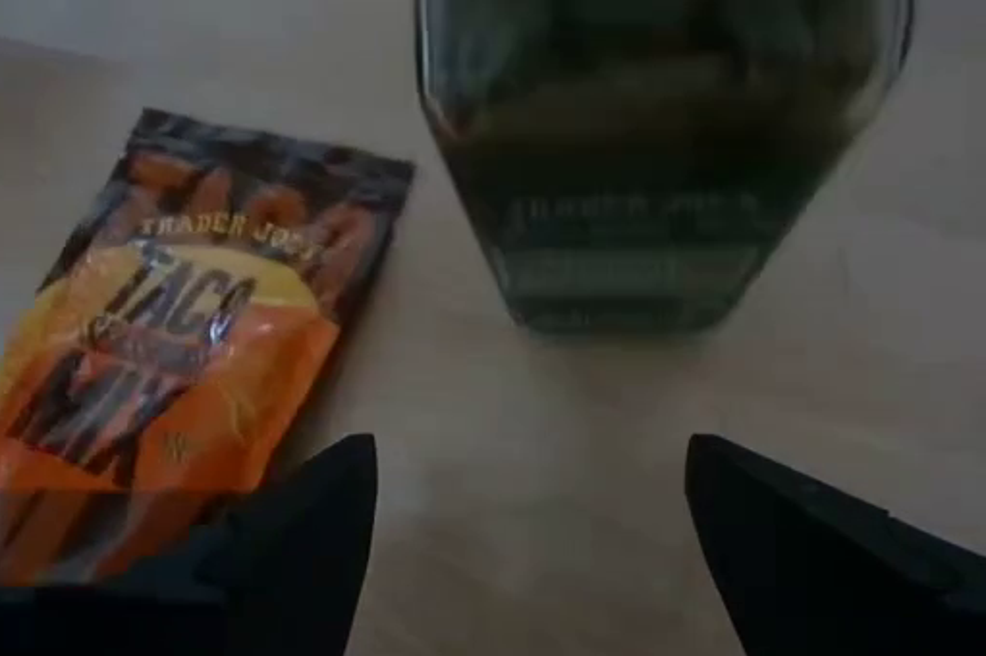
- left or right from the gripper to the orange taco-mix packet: Left
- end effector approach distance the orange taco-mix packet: 3 centimeters
